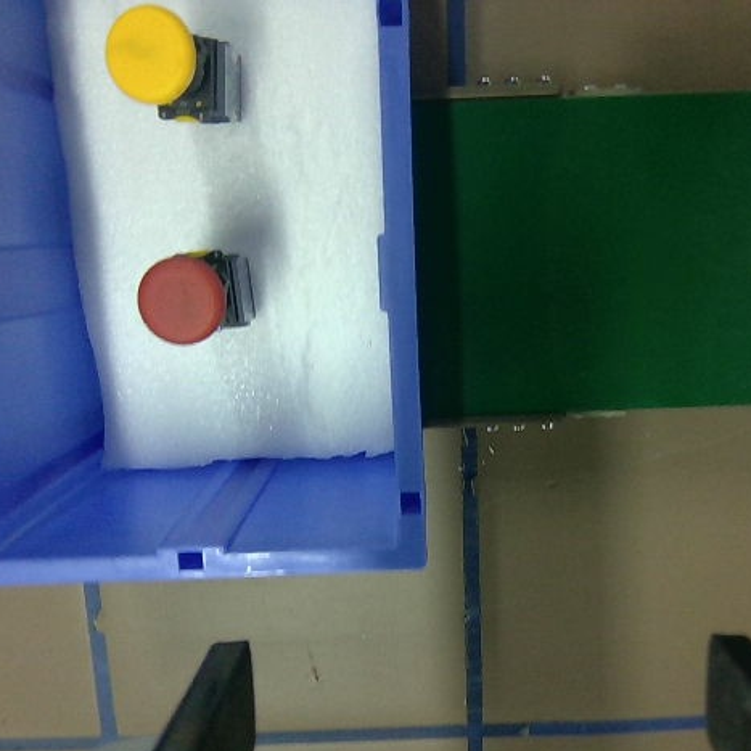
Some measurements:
From the hand camera's perspective, the yellow button at 151,55 is offset from the gripper centerline by 179 mm up.
The red button at 180,296 sits 225 mm from the gripper's fingertips.
Measured left/right from the fingertips, the yellow button at 151,55 sits 124 mm to the left.
The approach-axis offset between the TCP and the yellow button at 151,55 is 172 mm.
